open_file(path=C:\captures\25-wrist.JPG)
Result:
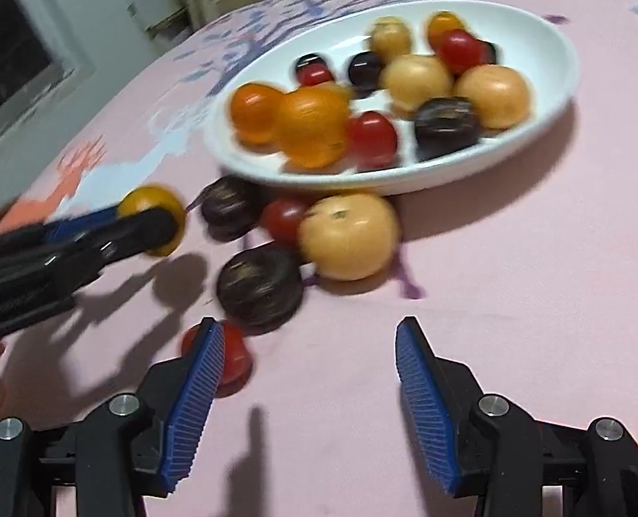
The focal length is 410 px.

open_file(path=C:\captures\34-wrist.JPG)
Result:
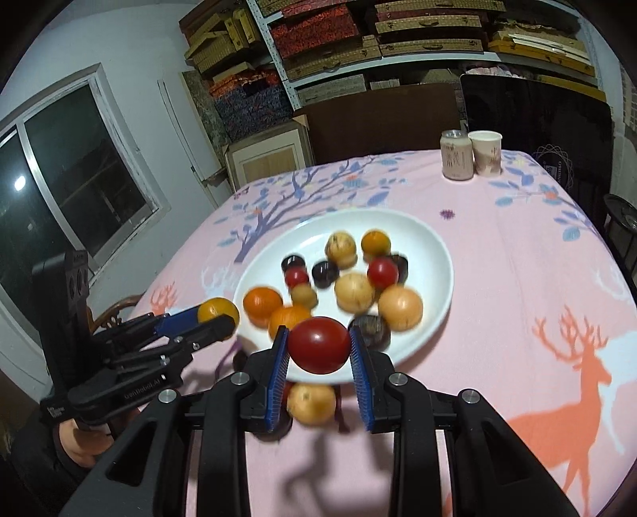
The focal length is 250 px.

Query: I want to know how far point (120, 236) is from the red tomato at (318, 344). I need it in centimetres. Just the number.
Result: 149.2
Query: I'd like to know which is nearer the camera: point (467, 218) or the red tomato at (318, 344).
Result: red tomato at (318, 344)
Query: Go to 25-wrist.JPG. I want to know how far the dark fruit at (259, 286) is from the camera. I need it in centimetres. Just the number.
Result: 17.6
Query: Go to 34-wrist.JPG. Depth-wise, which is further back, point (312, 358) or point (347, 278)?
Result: point (347, 278)
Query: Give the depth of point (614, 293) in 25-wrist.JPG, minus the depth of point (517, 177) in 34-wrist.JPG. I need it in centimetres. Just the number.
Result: -20.5
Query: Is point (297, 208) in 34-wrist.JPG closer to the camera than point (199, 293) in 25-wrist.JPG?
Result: No.
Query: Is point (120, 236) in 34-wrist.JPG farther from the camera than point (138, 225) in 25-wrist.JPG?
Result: Yes.
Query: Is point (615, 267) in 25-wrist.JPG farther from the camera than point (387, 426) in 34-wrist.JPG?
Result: Yes.
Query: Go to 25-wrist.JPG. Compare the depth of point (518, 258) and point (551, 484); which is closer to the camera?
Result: point (551, 484)
